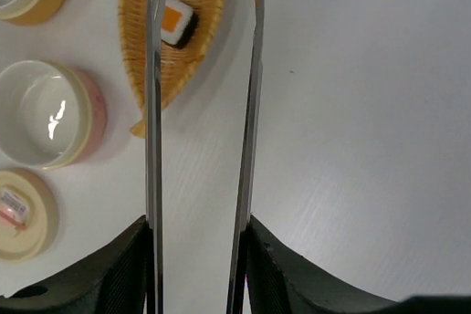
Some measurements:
> If the arm picks up objects in order from the right of the image to the left, which does it grab first, the white sushi-like roll or the yellow lid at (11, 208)?
the white sushi-like roll
> If the robot grabbed the white sushi-like roll when it meant to grab the yellow lid, did it err to the left or right?
right
> Suppose the yellow lid and the white sushi-like roll traded containers that were each made to measure. Which would end up not fitting, the yellow lid or the white sushi-like roll?
the yellow lid
